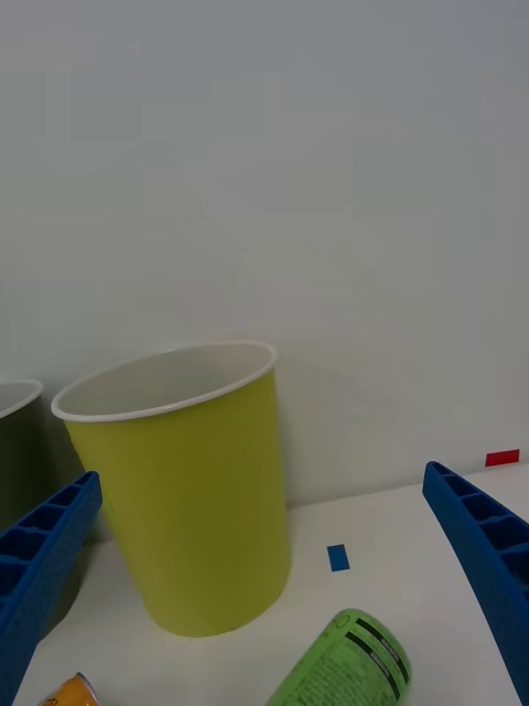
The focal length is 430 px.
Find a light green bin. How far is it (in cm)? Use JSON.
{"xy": [193, 485], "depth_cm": 33.8}
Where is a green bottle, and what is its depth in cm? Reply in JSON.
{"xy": [347, 662], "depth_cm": 27.4}
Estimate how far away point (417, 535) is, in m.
0.46
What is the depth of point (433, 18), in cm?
41.7
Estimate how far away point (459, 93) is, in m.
0.44
